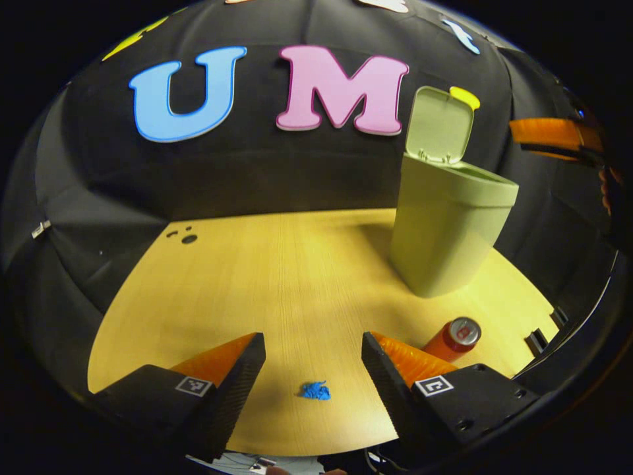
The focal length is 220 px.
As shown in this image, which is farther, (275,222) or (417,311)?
(275,222)

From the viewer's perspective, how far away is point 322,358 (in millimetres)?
274

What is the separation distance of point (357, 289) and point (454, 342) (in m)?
0.24

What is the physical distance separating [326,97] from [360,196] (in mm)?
358

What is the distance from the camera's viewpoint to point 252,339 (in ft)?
0.41

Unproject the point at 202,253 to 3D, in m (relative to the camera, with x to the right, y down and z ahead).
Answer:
(-0.291, 0.045, 0.479)

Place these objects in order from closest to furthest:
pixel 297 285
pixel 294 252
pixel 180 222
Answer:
1. pixel 297 285
2. pixel 294 252
3. pixel 180 222

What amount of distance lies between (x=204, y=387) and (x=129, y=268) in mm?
740

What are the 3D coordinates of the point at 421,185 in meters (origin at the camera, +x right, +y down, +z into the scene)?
(0.185, -0.106, 0.330)

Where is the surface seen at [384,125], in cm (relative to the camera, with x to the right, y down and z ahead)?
(17.8, -32.9, 45.2)

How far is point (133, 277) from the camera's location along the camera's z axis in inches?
14.79

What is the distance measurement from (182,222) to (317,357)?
0.63 metres

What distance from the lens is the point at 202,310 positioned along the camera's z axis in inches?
13.13

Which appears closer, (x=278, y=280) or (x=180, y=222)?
(x=278, y=280)

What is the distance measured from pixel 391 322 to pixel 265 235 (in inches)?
15.63

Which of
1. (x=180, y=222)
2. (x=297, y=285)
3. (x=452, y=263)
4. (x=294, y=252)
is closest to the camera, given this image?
(x=452, y=263)

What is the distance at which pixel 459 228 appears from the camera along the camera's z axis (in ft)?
0.92

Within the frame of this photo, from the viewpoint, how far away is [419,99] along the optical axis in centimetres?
28.7

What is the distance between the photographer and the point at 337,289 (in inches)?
15.95

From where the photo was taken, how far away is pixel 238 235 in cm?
55.9

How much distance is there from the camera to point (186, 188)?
0.52 meters

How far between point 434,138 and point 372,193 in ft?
1.02

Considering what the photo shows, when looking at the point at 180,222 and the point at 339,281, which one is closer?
the point at 339,281
